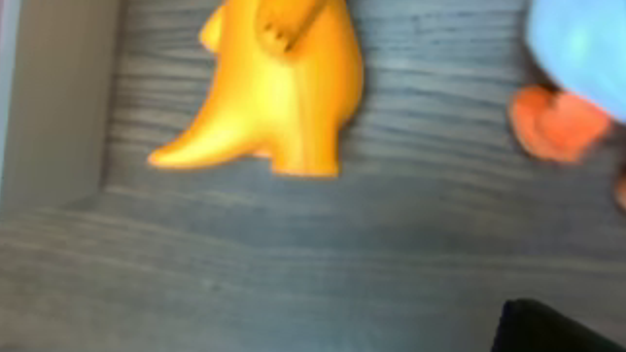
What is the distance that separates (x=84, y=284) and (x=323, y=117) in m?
0.17

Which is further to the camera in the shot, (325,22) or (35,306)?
(35,306)

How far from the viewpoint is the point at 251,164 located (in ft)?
0.97

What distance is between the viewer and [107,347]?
322 mm

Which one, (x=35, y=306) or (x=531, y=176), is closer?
(x=531, y=176)

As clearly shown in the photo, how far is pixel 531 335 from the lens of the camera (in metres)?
0.10

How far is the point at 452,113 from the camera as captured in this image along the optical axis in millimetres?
278

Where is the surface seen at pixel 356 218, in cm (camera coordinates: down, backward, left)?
(1.8, -29.1, -1.7)

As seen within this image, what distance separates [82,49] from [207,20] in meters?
0.06

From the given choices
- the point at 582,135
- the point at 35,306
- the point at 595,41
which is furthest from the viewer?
the point at 35,306

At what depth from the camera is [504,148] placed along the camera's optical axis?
0.28 meters

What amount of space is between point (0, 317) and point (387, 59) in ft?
0.81

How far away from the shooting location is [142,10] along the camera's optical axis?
0.965 ft

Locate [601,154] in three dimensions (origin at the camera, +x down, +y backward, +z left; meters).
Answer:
(-0.010, -0.271, -0.109)

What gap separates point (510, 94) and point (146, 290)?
19.0 cm

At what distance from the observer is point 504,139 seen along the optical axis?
0.906 ft

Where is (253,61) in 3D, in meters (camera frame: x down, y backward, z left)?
(-0.041, -0.224, 0.021)

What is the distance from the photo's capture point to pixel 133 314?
1.040ft

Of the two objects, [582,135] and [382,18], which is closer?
[582,135]

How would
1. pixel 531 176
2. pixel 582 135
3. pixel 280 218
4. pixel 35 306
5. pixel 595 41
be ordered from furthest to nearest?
pixel 35 306, pixel 280 218, pixel 531 176, pixel 582 135, pixel 595 41

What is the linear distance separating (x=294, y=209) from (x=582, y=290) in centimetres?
11.7

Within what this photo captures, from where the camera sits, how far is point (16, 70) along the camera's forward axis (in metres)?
0.22

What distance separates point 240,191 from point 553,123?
134 millimetres
